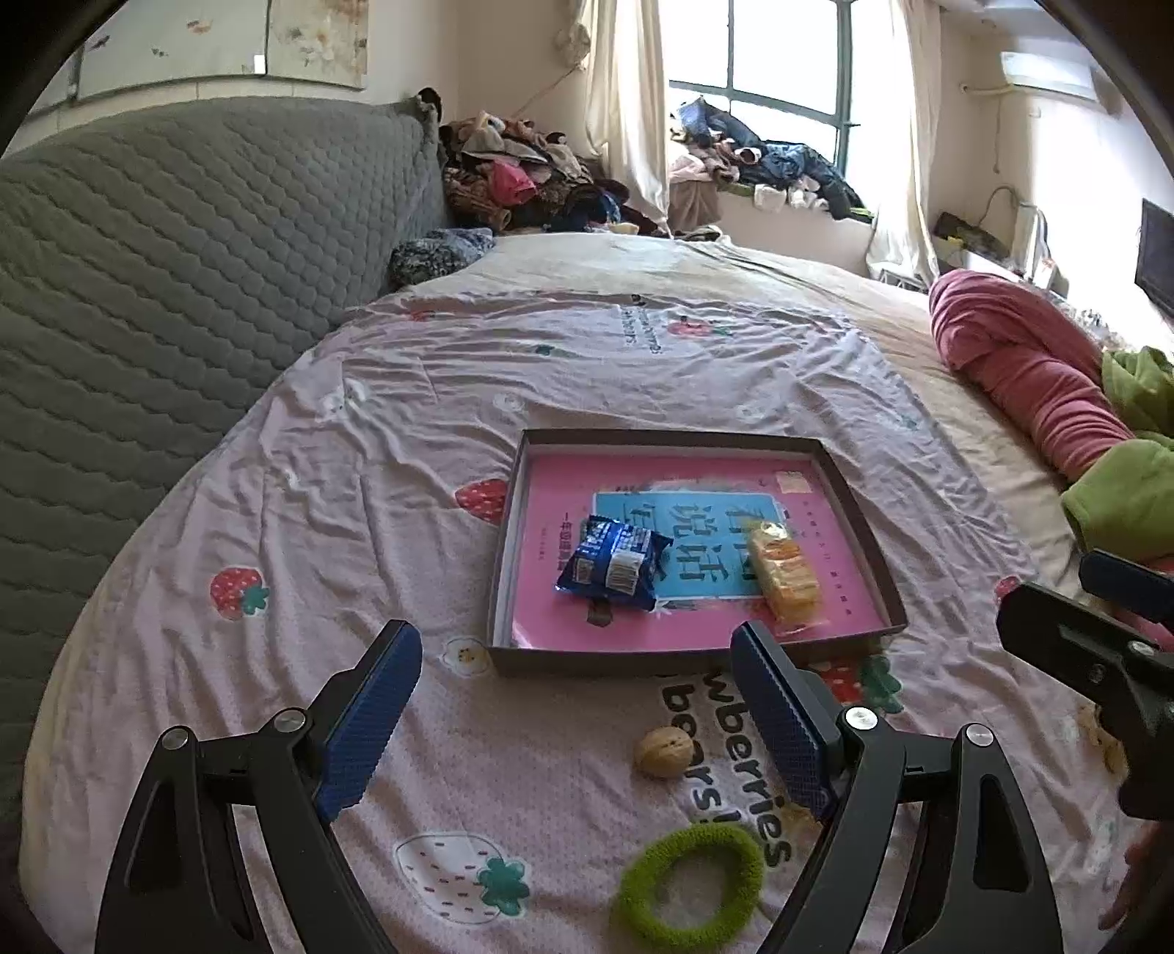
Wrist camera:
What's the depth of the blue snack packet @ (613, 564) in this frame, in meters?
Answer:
0.313 m.
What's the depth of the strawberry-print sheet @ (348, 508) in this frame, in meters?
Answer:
0.382 m.
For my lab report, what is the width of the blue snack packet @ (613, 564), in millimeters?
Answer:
57 mm.
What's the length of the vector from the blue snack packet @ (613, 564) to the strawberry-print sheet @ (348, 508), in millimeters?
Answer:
250 mm.
